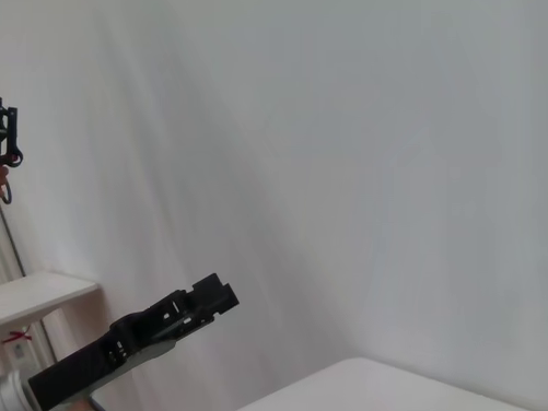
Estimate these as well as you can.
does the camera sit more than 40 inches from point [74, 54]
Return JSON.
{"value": true}
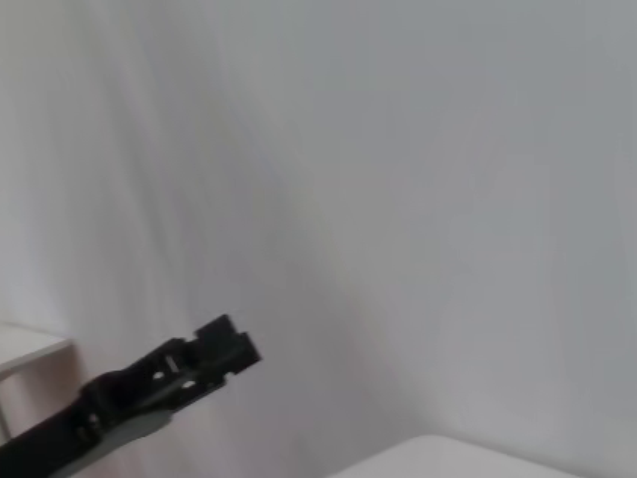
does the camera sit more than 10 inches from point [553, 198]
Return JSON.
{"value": true}
